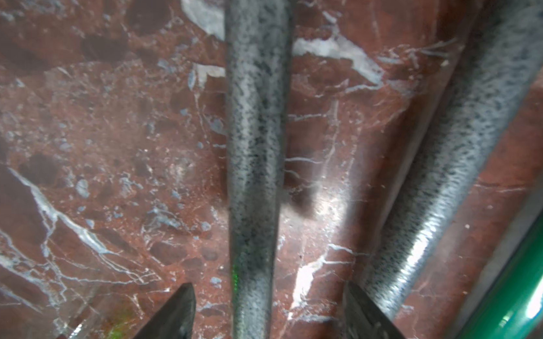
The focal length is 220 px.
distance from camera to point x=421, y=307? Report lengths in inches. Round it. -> 6 in
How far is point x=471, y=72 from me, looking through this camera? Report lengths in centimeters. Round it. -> 8 cm
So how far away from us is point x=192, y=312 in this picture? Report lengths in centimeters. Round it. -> 9 cm
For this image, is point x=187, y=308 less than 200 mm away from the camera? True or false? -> true
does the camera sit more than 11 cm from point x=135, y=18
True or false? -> false
